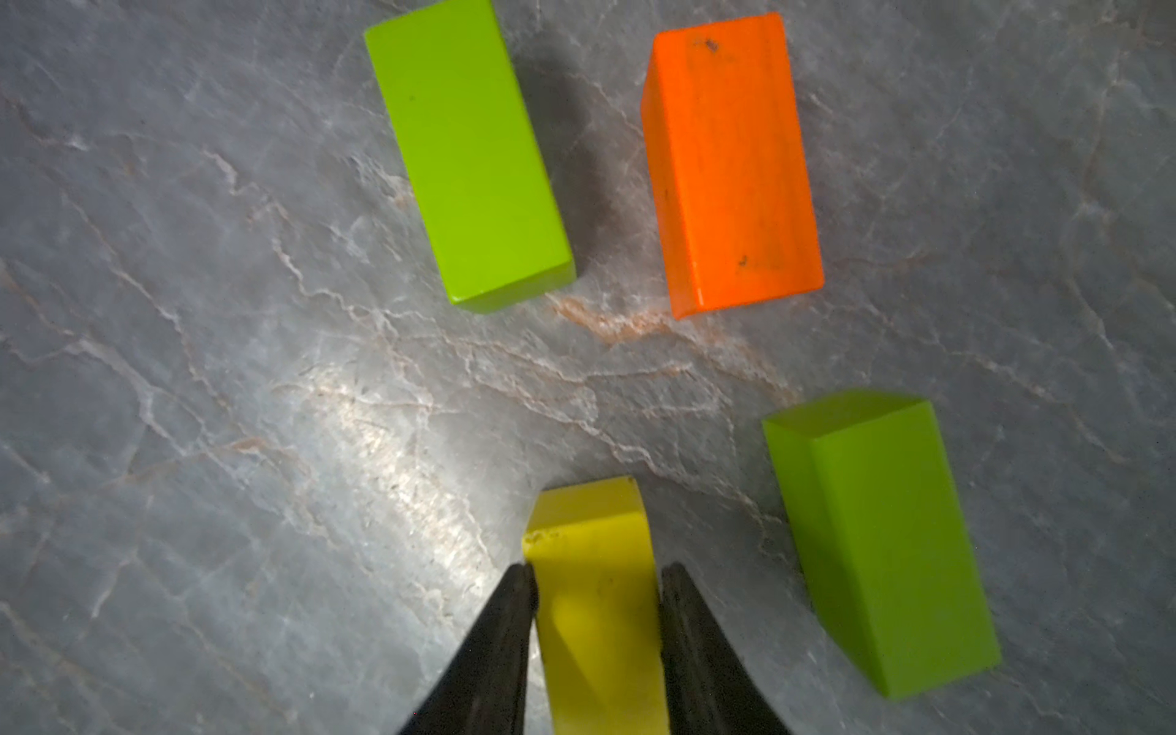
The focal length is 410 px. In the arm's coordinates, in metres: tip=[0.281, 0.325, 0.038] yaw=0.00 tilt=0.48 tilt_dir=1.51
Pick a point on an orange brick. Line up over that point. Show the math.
Orange brick: at (729, 166)
Going straight down, the gripper lands at: (591, 594)
Gap right in the image ≈ 0.030 m
Gap up in the image ≈ 0.091 m
Image right, in the arm's axes = (cos(yaw), sin(yaw)) = (cos(0.00), sin(0.00)) = (1.000, 0.000)
Image up, in the arm's axes = (-sin(yaw), cos(yaw)) = (0.000, 1.000)
Move = gap right × image right + gap up × image up = 0.030 × (1.000, 0.000) + 0.091 × (0.000, 1.000) = (0.030, 0.091) m
New position = tip + move = (0.281, 0.325) + (0.030, 0.091) = (0.311, 0.416) m
Distance to move = √(0.030² + 0.091²) = 0.096 m
Lined up already (within 0.02 m)? 0.096 ≥ 0.02, so no
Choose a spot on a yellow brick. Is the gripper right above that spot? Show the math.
Yellow brick: at (588, 515)
Going straight down, the gripper lands at: (591, 594)
Gap right in the image ≈ -0.001 m
Gap up in the image ≈ 0.017 m
Image right, in the arm's axes = (cos(yaw), sin(yaw)) = (cos(0.00), sin(0.00)) = (1.000, 0.000)
Image up, in the arm's axes = (-sin(yaw), cos(yaw)) = (0.000, 1.000)
Move = gap right × image right + gap up × image up = -0.001 × (1.000, 0.000) + 0.017 × (0.000, 1.000) = (-0.001, 0.017) m
New position = tip + move = (0.281, 0.325) + (-0.001, 0.017) = (0.280, 0.342) m
Distance to move = √((-0.001)² + 0.017²) = 0.017 m
Lined up (within 0.02 m)? 0.017 < 0.02, so yes
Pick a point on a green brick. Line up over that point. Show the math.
Green brick: at (470, 160)
Going straight down, the gripper lands at: (591, 594)
Gap right in the image ≈ -0.028 m
Gap up in the image ≈ 0.091 m
Image right, in the arm's axes = (cos(yaw), sin(yaw)) = (cos(0.00), sin(0.00)) = (1.000, 0.000)
Image up, in the arm's axes = (-sin(yaw), cos(yaw)) = (0.000, 1.000)
Move = gap right × image right + gap up × image up = -0.028 × (1.000, 0.000) + 0.091 × (0.000, 1.000) = (-0.028, 0.091) m
New position = tip + move = (0.281, 0.325) + (-0.028, 0.091) = (0.253, 0.416) m
Distance to move = √((-0.028)² + 0.091²) = 0.095 m
Lined up already (within 0.02 m)? 0.095 ≥ 0.02, so no
